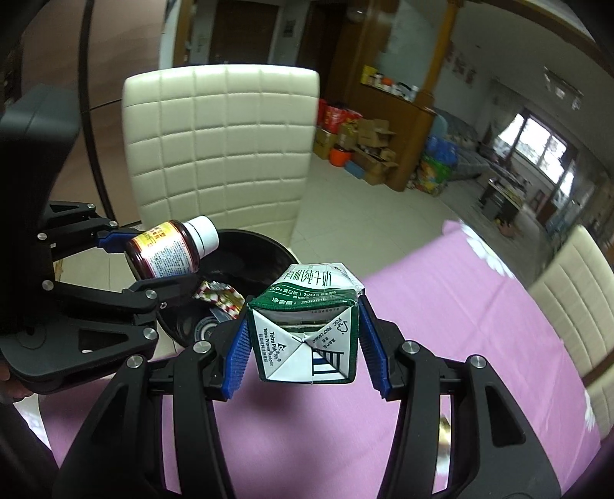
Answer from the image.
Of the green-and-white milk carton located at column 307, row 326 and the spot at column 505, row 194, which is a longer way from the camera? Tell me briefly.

The spot at column 505, row 194.

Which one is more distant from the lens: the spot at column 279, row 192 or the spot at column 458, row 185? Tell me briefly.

The spot at column 458, row 185 lies farther out.

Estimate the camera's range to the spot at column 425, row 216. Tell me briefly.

Around 193 centimeters.

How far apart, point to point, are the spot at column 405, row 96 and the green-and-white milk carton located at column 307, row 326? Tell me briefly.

Looks like 236 centimeters.

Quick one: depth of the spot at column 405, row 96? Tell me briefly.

I'd say 174 centimeters.

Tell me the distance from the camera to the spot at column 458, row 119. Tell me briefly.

That's 334 centimeters.

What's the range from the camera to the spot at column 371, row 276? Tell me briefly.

Somewhere near 30 centimeters.

